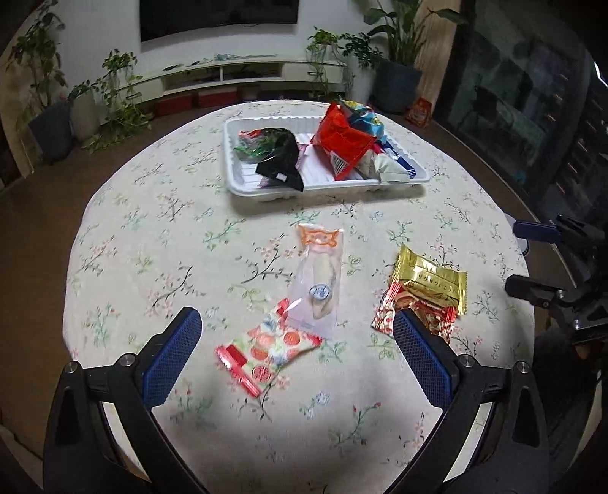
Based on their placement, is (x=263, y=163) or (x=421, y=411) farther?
(x=263, y=163)

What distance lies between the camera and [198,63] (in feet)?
4.346

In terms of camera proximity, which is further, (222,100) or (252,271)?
(222,100)

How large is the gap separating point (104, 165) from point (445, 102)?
10.580ft

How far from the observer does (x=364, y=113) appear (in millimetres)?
285

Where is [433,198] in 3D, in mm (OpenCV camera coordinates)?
(199, -65, 296)

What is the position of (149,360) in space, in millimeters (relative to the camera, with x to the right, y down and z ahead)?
(-51, 41, 62)

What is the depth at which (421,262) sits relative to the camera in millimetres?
200

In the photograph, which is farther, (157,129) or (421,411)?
(157,129)

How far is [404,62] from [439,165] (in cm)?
195.9

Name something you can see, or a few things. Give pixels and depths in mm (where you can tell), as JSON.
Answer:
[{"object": "small red packet", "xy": [388, 314], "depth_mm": 179}, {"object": "red-and-white patterned packet", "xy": [268, 352], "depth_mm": 147}, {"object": "gold packet", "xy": [431, 283], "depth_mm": 187}, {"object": "black bag", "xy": [279, 156], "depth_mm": 215}, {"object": "floral cloth", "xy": [171, 228], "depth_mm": 223}, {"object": "white tray", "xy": [243, 182]}]

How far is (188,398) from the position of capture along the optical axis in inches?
5.00

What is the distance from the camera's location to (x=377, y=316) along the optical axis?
0.585 ft

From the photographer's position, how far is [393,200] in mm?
280

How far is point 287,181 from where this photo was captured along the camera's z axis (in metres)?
0.221

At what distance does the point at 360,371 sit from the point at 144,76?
2113 millimetres

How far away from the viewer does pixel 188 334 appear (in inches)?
3.62

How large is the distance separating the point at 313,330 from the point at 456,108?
2.902 meters
